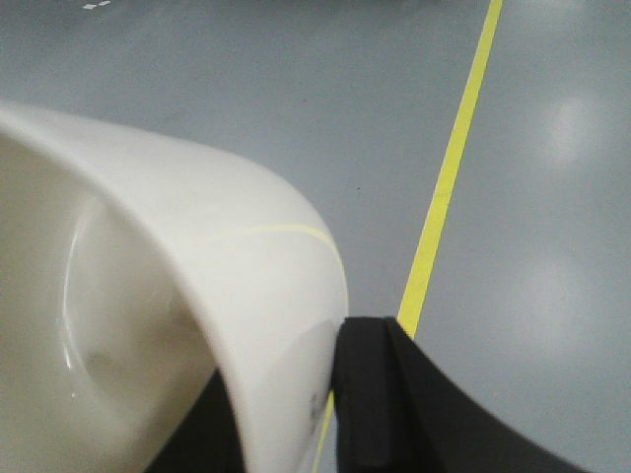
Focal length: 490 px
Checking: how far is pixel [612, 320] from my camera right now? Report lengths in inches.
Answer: 44.8 in
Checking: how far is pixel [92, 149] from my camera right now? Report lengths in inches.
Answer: 3.3 in
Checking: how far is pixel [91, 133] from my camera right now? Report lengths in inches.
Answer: 3.7 in
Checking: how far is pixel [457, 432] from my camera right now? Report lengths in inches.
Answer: 2.9 in
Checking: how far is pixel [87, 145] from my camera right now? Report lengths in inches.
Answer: 3.4 in
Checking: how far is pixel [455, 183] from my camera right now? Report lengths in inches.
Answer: 60.6 in
